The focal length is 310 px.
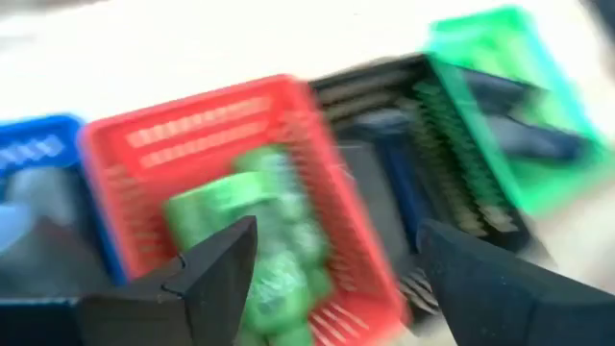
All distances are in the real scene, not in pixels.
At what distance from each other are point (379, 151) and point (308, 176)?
0.093m

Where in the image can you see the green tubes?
(260, 241)

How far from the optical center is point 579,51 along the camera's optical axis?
0.467 m

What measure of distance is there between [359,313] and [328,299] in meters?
0.026

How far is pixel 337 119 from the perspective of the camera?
0.882 ft

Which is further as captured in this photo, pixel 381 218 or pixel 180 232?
pixel 381 218

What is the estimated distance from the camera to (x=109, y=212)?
150mm

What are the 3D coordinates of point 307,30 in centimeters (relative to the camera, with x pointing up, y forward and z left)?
(14.1, 30.0, 0.2)

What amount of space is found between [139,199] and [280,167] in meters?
0.092

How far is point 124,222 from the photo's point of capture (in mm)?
154

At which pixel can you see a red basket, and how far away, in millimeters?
(116, 173), 174 millimeters

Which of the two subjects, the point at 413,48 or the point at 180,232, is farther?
the point at 413,48

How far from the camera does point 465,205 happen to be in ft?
0.866

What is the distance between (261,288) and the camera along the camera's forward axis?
0.564ft

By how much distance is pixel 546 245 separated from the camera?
33.1 centimetres

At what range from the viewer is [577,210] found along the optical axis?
36.6 centimetres

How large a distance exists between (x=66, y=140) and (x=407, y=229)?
25.5cm

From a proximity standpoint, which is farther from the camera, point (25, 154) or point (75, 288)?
point (25, 154)

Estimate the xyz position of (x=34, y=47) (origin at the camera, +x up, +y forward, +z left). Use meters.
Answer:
(0.088, 0.211, 0.189)
